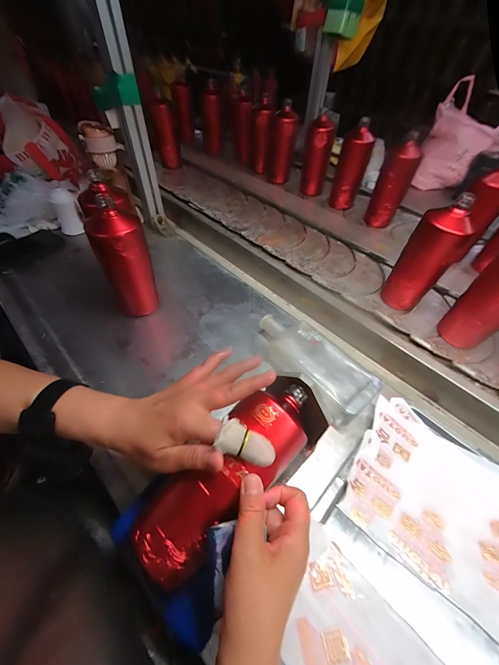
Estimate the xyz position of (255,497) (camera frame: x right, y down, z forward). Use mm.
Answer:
(5, 146, 237)

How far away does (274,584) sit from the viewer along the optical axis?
205 millimetres

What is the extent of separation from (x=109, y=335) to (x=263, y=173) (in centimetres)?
93.2

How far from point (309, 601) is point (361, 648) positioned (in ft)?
0.20

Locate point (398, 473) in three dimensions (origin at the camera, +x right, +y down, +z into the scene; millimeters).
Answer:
(211, 200, 378)

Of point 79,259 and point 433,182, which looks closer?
point 79,259

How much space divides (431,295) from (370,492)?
1.523ft

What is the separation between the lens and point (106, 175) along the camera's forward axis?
0.71 metres

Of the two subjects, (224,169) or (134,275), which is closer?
(134,275)

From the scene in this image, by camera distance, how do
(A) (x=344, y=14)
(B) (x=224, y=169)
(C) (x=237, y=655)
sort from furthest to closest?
(B) (x=224, y=169)
(A) (x=344, y=14)
(C) (x=237, y=655)

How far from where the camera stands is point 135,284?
1.616ft

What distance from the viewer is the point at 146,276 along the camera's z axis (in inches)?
19.85

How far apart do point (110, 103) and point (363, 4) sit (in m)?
0.90

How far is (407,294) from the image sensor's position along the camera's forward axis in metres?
0.54

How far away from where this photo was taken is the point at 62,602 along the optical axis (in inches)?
8.25

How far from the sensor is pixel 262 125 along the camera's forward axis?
1074 mm

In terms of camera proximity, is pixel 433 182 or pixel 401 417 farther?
pixel 433 182

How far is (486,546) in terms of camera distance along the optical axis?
13.03 inches

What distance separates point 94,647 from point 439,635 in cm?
33.7

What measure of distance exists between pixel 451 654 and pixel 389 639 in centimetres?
6.3

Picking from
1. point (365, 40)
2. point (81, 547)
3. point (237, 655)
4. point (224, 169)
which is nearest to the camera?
point (237, 655)

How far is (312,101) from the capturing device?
3.672 feet

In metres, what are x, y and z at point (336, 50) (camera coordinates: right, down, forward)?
(0.320, -1.041, 0.982)
